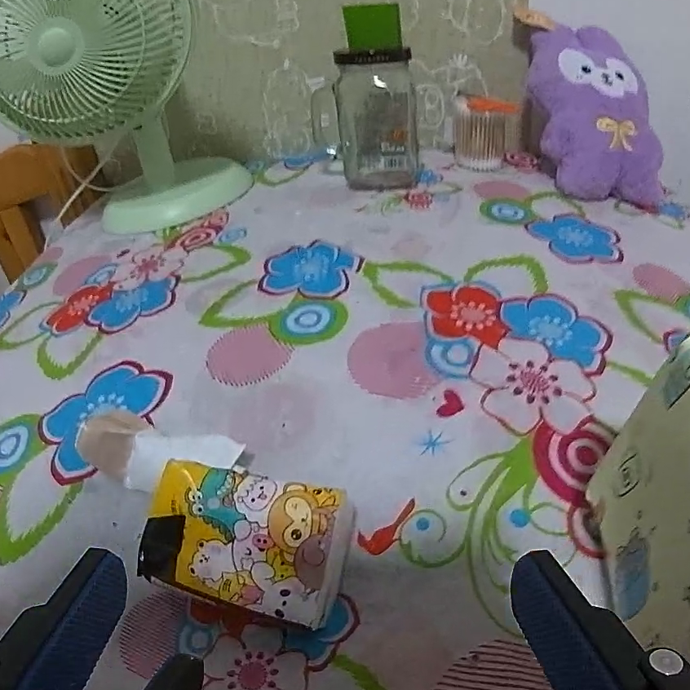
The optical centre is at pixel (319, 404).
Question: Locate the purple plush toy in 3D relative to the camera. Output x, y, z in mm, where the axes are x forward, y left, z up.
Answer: 370, -269, 264

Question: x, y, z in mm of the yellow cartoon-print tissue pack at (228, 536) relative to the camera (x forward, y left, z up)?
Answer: 176, 32, -43

